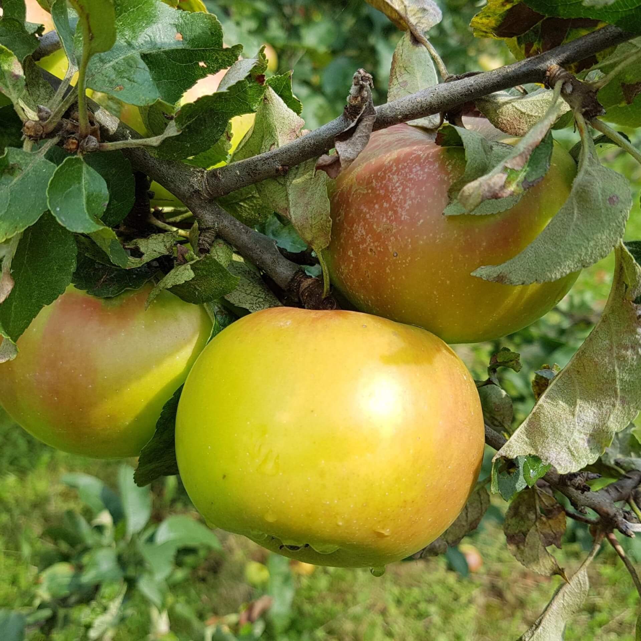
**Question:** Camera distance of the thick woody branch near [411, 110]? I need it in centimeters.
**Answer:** 27.6 cm

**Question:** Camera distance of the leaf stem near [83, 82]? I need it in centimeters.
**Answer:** 26.7 cm

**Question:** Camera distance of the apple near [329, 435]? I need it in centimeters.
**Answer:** 26.9 cm

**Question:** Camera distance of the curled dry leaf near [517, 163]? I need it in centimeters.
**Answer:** 24.3 cm

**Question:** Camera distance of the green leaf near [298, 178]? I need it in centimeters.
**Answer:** 28.9 cm

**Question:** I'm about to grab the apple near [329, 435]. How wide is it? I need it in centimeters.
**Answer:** 8.7 cm

